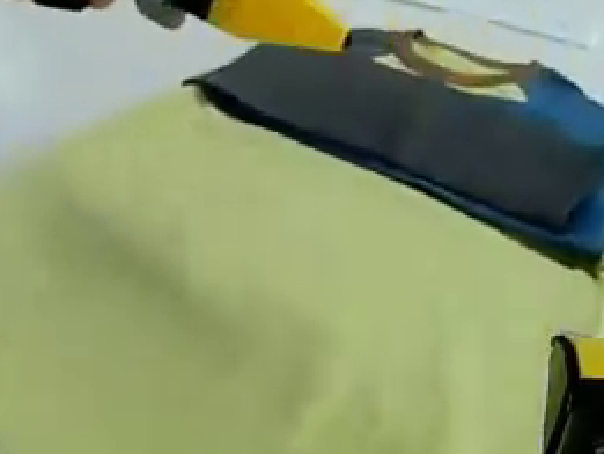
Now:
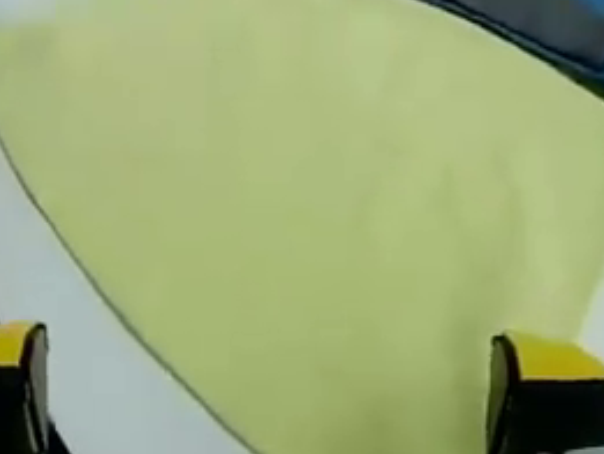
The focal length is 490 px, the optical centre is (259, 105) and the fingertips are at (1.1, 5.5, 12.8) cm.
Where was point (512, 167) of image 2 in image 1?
[447, 371]
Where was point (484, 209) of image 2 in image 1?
[415, 426]
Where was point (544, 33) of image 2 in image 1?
[496, 191]
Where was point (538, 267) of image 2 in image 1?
out of view
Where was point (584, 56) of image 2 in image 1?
[541, 215]
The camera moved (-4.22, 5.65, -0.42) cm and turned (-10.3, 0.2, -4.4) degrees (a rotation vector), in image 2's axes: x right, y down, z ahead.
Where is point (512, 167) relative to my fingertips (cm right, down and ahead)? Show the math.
Match in image 1: (447, 371)
Lens distortion: too large to triangulate
Depth ≈ 18.4 cm
Right of the camera ≈ 10.5 cm
Down from the camera ≈ 2.6 cm
From the fingertips = (right, down, depth) − fingertips = (10.5, 2.6, 18.4) − (1.1, 5.5, 12.8) = (9.4, -2.9, 5.6) cm
Between the fingers? no
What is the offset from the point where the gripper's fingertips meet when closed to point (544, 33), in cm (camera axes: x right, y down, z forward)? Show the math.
Match in image 1: (496, 191)
Lens distortion: too large to triangulate
Depth ≈ 25.8 cm
Right of the camera ≈ 17.2 cm
Down from the camera ≈ -4.4 cm
From the fingertips = (right, down, depth) − fingertips = (17.2, -4.4, 25.8) − (1.1, 5.5, 12.8) = (16.1, -9.9, 13.0) cm
Between the fingers? no
